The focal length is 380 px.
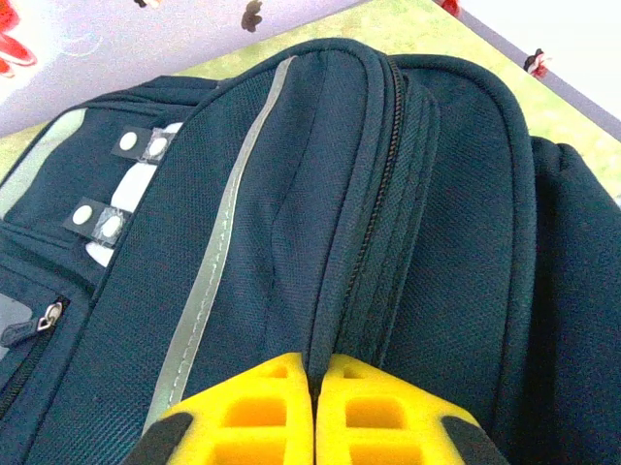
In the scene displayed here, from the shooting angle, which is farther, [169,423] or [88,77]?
[88,77]

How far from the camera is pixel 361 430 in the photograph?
0.060 metres

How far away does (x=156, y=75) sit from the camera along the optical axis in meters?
0.471

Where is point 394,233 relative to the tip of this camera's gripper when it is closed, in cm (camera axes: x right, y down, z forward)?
(2.1, -2.9, 0.8)

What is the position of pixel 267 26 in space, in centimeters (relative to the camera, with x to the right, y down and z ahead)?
(-6.0, -28.6, 52.5)

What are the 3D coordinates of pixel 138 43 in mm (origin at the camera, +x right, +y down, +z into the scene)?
(-197, -216, 431)

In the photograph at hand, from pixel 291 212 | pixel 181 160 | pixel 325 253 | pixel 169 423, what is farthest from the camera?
pixel 181 160

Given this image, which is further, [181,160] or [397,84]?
[181,160]

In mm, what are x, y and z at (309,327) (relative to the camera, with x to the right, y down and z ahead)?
(0, 22, 88)

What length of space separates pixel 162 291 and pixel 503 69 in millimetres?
562

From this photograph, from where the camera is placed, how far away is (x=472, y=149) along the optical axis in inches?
4.85

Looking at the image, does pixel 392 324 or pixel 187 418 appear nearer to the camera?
pixel 187 418

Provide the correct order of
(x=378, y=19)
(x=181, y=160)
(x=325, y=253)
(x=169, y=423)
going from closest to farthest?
(x=169, y=423)
(x=325, y=253)
(x=181, y=160)
(x=378, y=19)

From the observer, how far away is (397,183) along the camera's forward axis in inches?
4.10

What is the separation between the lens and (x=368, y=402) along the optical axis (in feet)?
0.235

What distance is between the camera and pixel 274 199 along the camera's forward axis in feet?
0.455

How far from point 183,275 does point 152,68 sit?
15.82 inches

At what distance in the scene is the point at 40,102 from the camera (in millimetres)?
409

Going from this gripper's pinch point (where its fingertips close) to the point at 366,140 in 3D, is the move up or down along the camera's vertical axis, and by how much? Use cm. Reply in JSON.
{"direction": "up", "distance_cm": 5.5}

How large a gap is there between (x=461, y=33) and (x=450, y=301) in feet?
1.932

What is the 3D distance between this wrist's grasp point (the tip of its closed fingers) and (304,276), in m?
0.019

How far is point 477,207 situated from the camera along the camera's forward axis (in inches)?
4.48

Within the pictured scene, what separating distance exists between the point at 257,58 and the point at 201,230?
16.01 inches

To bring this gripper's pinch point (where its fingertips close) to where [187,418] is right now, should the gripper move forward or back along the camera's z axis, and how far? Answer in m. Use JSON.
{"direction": "back", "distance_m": 0.032}

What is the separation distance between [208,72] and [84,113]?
0.183m

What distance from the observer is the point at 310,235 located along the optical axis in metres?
0.107

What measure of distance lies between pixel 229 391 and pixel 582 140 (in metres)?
0.560
